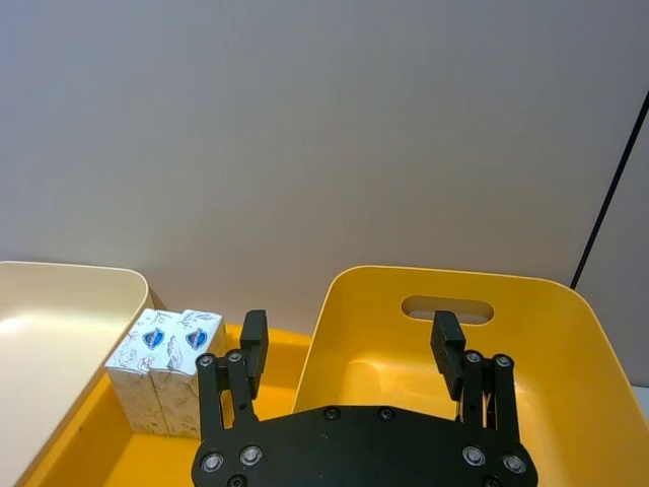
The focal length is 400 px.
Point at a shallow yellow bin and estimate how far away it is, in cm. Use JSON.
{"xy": [584, 433], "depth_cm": 28.2}
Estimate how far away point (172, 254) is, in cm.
39.9
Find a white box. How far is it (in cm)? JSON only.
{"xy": [199, 334], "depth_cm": 31.5}
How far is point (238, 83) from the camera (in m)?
0.279
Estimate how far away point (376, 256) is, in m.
0.347
